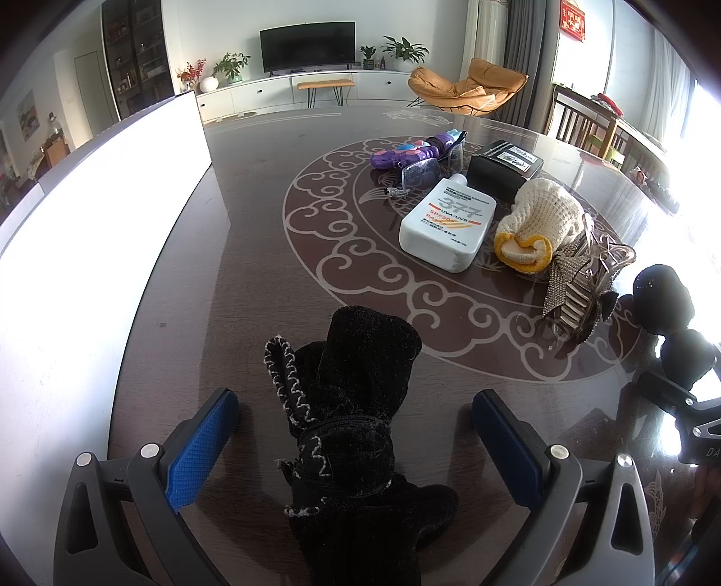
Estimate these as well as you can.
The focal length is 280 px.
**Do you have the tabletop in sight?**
Yes.

